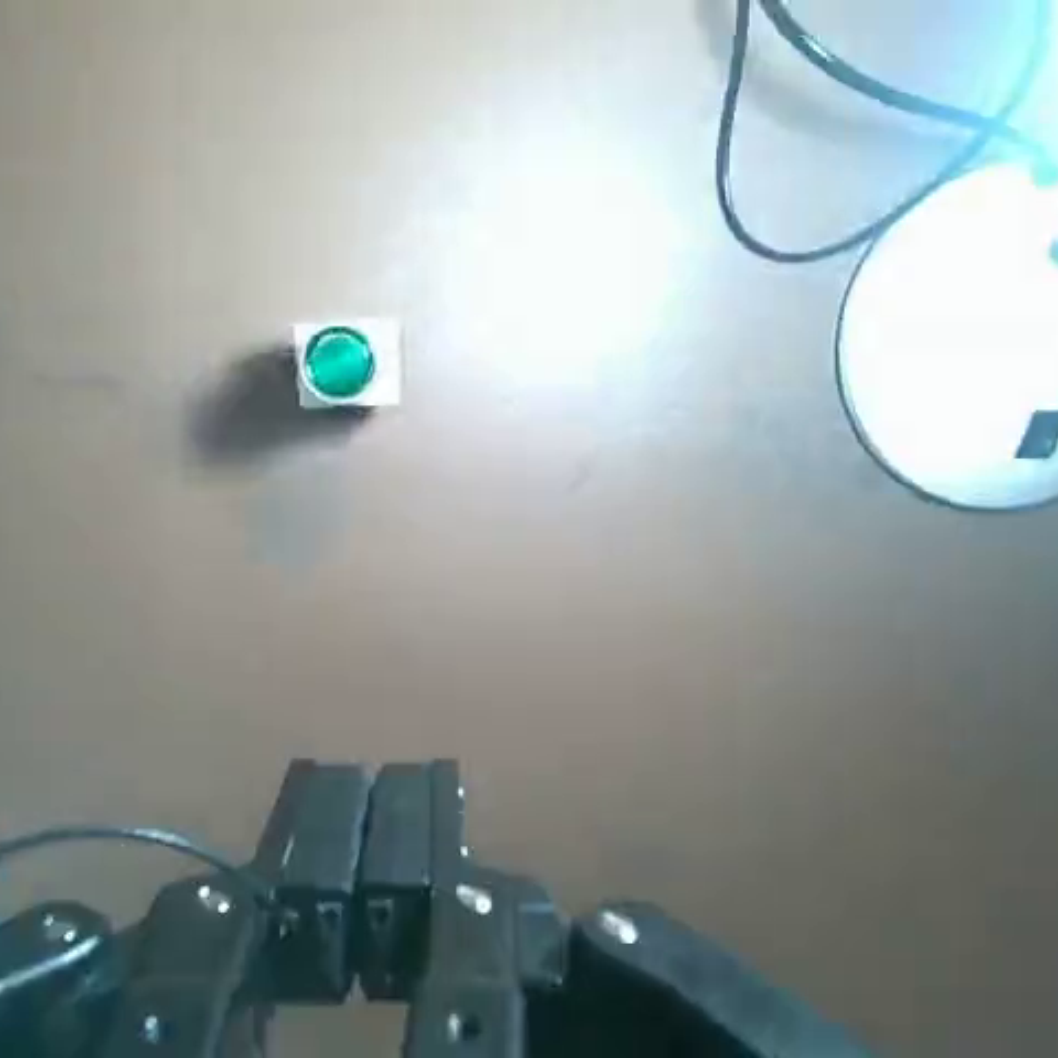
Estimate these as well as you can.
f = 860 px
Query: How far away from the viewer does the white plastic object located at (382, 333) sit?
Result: About 30.7 cm.
